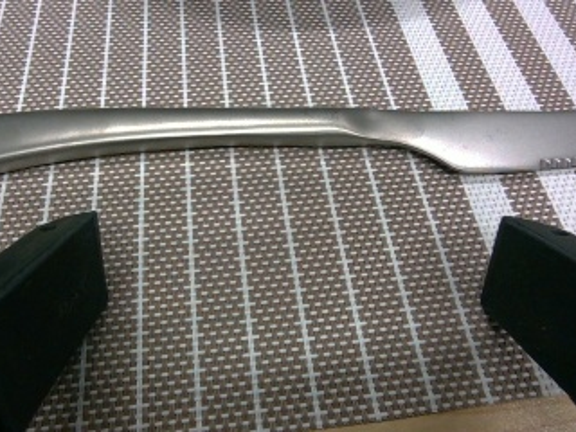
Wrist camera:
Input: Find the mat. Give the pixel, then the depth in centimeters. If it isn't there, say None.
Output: (x=236, y=270), 9.9 cm
